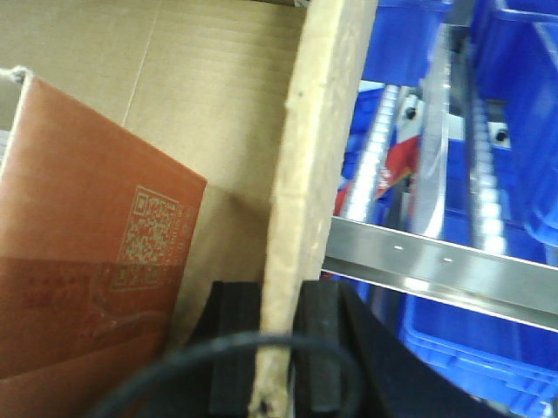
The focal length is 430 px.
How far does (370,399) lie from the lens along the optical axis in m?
0.073

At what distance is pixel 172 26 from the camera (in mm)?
315

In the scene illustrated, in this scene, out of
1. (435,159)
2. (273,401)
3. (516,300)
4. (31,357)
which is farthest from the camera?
(435,159)

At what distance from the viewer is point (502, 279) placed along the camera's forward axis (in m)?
0.494

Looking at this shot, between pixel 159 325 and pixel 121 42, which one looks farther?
pixel 121 42

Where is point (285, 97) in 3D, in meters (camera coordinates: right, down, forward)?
(0.005, -0.068, 0.297)

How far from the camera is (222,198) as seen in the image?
0.282 m

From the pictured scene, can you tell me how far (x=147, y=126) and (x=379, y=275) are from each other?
34.6cm

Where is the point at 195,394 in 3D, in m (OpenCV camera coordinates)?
(-0.015, 0.036, 0.079)

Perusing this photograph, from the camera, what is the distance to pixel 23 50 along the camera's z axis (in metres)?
0.322

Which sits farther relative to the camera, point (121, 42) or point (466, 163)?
point (466, 163)

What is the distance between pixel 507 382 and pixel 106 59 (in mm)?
947

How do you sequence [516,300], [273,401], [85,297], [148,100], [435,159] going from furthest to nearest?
[435,159] > [516,300] > [148,100] > [85,297] > [273,401]

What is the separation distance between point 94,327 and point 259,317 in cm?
10.0

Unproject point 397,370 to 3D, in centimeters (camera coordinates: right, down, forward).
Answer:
(2.1, 3.1, 7.6)

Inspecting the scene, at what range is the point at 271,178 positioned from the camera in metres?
0.283

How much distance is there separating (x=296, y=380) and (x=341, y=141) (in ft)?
0.304

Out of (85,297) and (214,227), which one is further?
(214,227)

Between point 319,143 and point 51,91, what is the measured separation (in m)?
0.076

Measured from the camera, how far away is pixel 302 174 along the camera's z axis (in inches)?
3.41

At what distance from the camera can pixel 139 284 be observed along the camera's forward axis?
201 millimetres

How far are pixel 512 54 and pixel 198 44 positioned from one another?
0.679 metres

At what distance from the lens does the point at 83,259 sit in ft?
0.490
